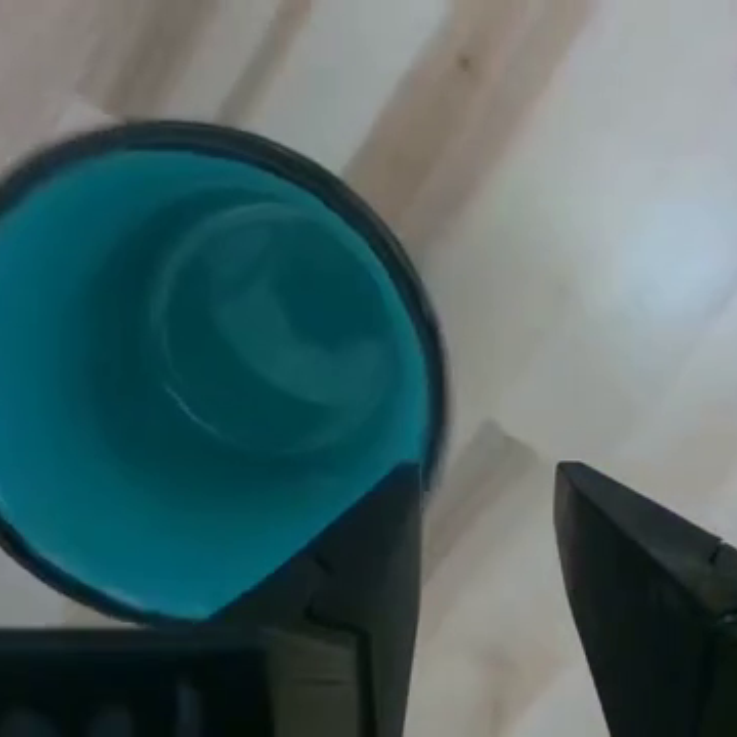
Question: What is the forward (approach-axis) distance from the jaw tips to the teal mug near x=183, y=349? In millimetres, please. Roughly is fine. Leave out the unit.
Answer: 115

Question: Give the lateral move that would center the gripper on the teal mug near x=183, y=349. In millimetres, please. Roughly is fine. Leave out the unit. Use signs: + is right.
Answer: -91

